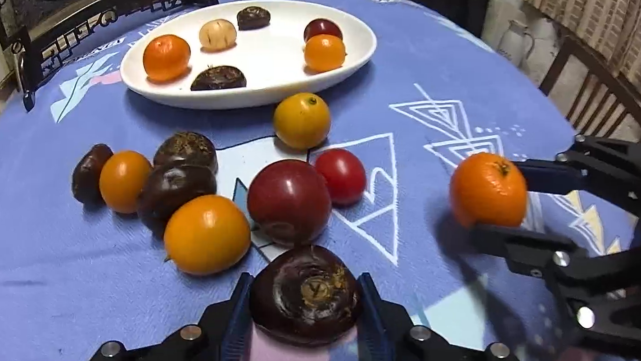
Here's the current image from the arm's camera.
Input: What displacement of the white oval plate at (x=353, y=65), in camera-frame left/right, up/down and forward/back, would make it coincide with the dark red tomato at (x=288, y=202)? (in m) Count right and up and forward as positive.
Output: -0.043, -0.105, -0.066
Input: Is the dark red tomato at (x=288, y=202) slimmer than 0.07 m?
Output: Yep.
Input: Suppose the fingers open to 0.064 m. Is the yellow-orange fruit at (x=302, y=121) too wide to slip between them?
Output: Nope.
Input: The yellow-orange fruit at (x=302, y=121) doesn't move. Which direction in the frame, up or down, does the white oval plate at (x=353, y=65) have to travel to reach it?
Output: down
